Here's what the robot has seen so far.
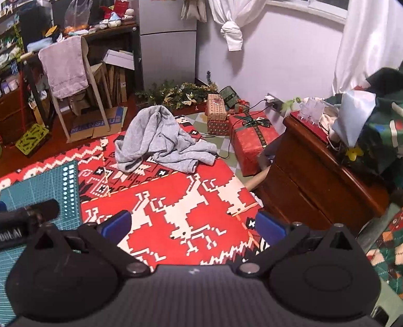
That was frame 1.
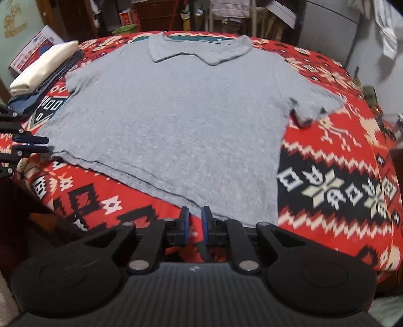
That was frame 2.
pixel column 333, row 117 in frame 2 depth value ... 24 cm
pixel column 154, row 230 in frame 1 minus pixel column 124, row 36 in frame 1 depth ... -97 cm
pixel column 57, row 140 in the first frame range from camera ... 127 cm
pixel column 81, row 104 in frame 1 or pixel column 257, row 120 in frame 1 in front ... pixel column 257, row 120 in frame 1
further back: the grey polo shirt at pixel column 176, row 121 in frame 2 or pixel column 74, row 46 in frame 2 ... pixel column 74, row 46 in frame 2
